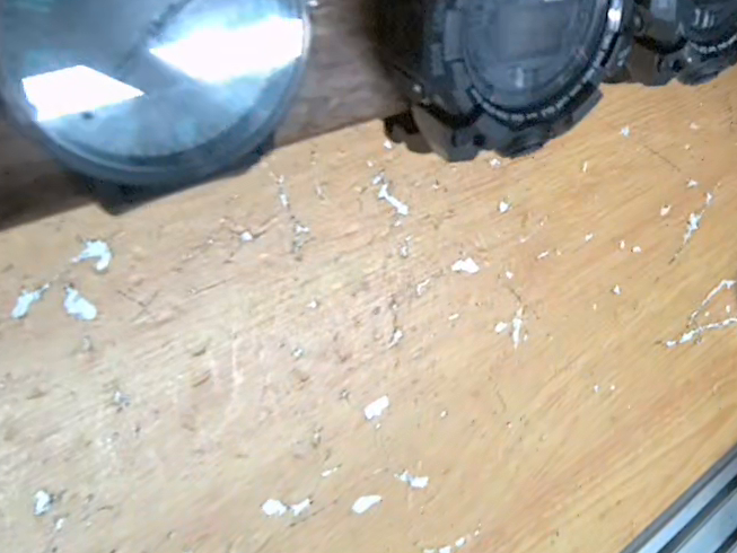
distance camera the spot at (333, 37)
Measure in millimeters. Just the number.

131

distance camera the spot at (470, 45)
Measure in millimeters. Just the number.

126

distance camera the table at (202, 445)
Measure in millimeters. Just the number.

233

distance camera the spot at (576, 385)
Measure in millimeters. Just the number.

297

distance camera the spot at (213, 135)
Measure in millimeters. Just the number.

120

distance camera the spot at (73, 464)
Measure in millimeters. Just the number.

219

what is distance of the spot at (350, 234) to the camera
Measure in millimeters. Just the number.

236

